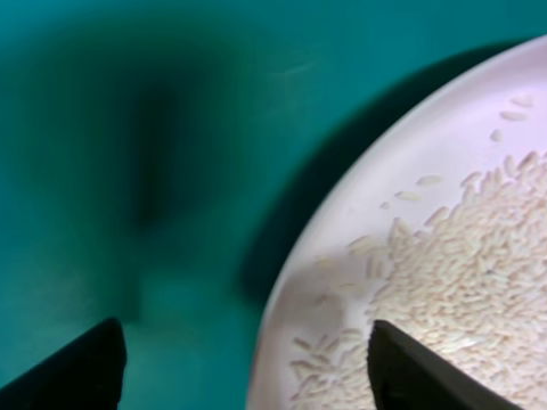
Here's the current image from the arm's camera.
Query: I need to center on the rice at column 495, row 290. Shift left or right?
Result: Right
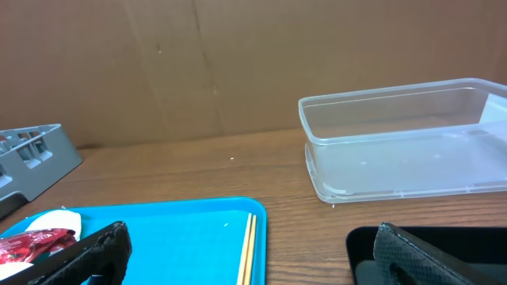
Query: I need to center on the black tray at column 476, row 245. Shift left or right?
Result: Right
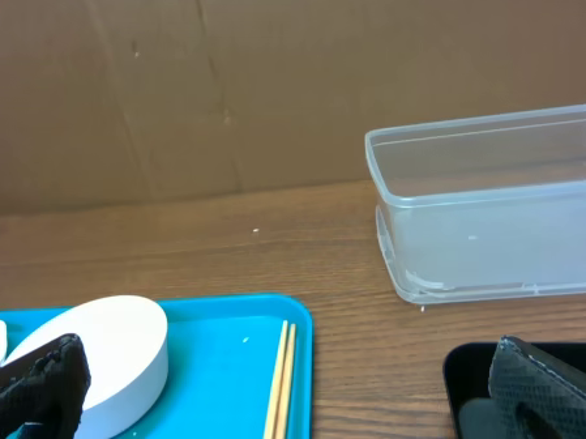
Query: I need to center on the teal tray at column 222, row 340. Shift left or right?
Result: Left
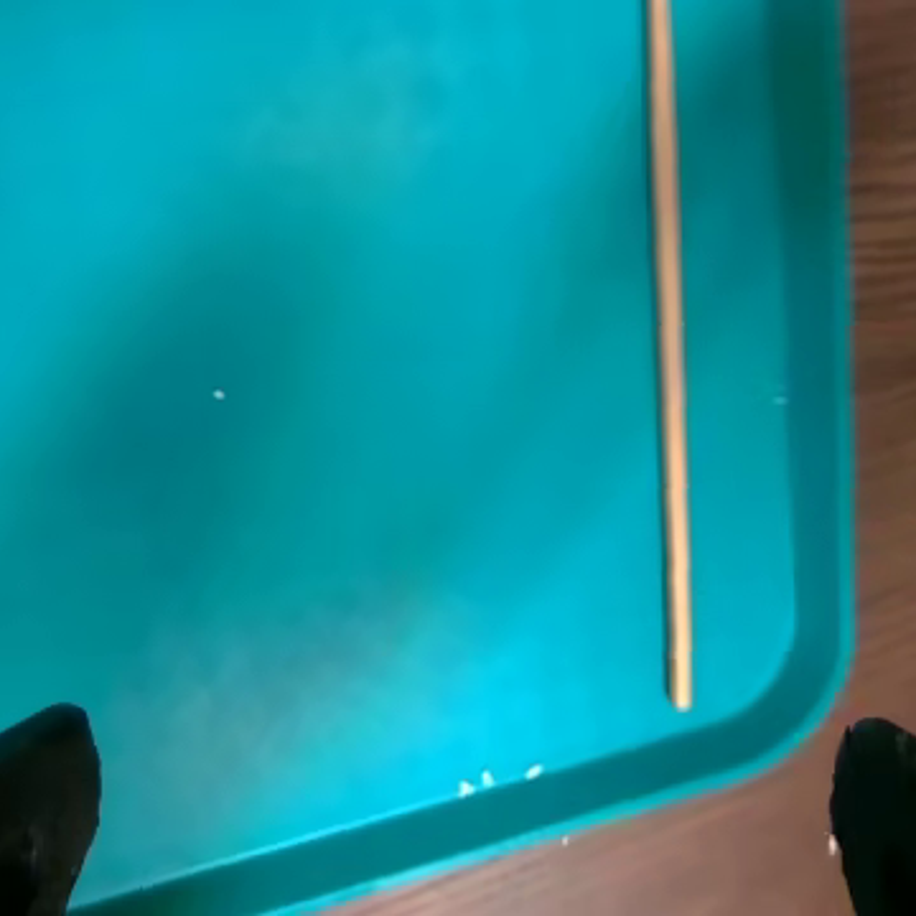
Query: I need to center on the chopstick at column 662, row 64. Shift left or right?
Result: Right
